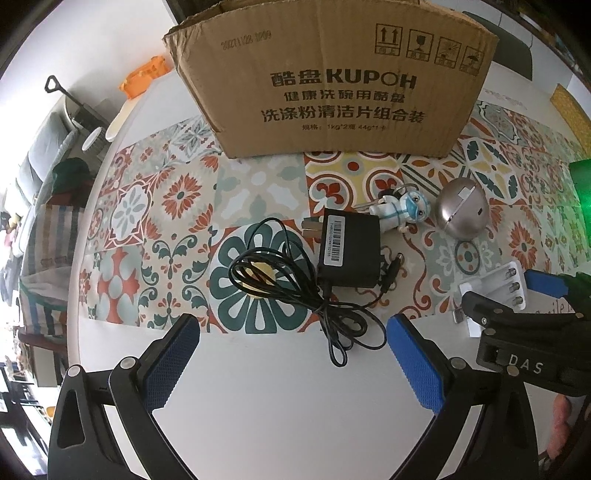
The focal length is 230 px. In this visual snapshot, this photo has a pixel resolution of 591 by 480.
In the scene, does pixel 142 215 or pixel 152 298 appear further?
pixel 142 215

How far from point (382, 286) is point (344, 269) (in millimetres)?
39

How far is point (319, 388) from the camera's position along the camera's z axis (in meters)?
0.147

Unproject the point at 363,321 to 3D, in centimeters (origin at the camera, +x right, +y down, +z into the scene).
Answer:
(4.9, 4.9, 14.7)

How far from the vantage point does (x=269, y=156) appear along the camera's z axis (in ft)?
0.715

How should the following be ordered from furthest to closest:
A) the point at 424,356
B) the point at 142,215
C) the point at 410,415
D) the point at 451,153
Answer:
the point at 142,215 → the point at 451,153 → the point at 410,415 → the point at 424,356

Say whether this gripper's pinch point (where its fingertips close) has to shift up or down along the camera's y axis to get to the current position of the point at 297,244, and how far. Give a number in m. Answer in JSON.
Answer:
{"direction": "up", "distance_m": 0.040}

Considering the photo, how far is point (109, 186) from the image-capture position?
0.870 ft

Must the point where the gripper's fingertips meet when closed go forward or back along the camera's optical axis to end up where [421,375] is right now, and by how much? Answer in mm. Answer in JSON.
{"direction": "back", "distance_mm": 64}

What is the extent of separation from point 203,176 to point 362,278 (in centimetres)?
19.5

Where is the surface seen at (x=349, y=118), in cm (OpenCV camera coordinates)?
(4.6, -10.8, 15.8)

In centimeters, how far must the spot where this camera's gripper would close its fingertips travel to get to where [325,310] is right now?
2.4

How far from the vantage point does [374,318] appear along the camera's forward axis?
0.147m

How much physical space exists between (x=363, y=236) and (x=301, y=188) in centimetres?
8.0

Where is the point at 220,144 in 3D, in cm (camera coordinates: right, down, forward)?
(-7.0, -10.3, 19.5)

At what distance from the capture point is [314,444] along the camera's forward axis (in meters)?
0.132

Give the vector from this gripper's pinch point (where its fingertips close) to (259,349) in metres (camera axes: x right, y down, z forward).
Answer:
(-0.026, 0.042, 0.033)

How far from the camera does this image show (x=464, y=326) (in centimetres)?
14.0

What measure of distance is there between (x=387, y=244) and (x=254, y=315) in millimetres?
121

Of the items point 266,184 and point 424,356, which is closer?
point 424,356

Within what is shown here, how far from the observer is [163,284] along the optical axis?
19.4cm

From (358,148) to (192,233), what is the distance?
179 mm

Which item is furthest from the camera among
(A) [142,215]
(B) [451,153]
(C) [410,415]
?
(A) [142,215]

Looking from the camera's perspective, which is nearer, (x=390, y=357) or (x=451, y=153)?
(x=390, y=357)

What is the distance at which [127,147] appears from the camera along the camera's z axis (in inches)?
11.47

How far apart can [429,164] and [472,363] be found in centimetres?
19.3

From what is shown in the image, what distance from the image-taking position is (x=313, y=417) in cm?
14.0
